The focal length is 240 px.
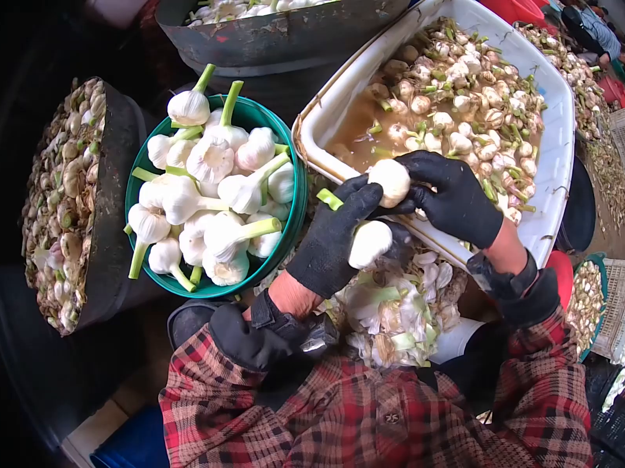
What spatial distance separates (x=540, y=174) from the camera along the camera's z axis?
1.207 ft

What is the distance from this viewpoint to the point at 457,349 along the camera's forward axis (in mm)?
392

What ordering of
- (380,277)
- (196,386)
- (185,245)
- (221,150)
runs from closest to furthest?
1. (196,386)
2. (221,150)
3. (185,245)
4. (380,277)

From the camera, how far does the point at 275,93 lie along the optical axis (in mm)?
499

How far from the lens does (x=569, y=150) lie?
286mm

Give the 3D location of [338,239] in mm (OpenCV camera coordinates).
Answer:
(22, 5, 207)

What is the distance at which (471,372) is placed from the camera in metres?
0.309

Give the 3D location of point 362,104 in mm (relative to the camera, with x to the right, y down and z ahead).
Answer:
(91, -258, 420)

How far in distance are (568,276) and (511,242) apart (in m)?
0.607

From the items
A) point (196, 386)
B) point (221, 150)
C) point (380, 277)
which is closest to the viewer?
point (196, 386)

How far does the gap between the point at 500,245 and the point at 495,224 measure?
0.074 feet

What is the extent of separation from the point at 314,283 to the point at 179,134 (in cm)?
32.8

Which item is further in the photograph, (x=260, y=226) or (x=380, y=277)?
(x=380, y=277)

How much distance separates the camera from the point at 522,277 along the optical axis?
0.174m

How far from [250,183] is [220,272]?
13.6cm

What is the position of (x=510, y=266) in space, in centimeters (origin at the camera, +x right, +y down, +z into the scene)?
(20.3, 3.3, 18.5)

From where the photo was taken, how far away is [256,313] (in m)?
0.219

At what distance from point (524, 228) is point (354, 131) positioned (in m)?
0.417

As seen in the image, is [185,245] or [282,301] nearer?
[282,301]

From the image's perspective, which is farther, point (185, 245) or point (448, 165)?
point (185, 245)

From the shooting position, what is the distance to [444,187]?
0.205 metres

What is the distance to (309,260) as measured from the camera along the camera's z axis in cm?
21.6

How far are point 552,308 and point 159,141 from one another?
22.93 inches
